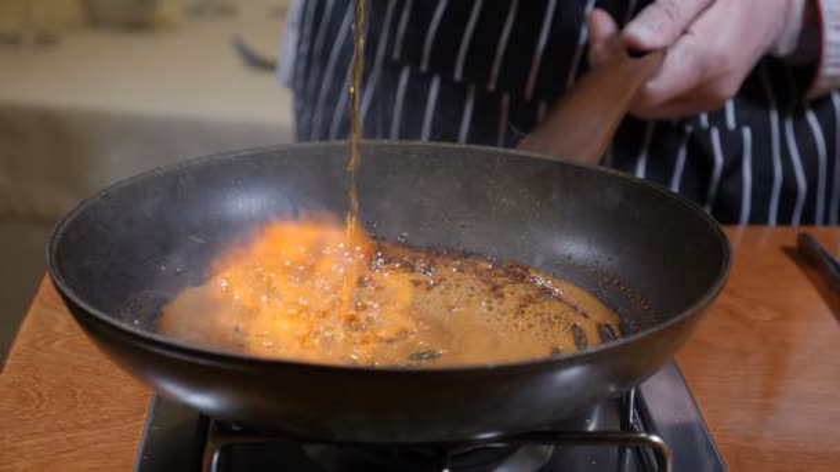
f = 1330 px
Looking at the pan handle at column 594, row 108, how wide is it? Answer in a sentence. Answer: The real-world width of the pan handle at column 594, row 108 is close to 1.3 inches.
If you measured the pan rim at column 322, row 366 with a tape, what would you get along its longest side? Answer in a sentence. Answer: Tip to tip, the pan rim at column 322, row 366 measures about 9.8 inches.
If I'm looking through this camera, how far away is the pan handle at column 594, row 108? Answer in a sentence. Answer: The picture puts the pan handle at column 594, row 108 at a depth of 27.5 inches.
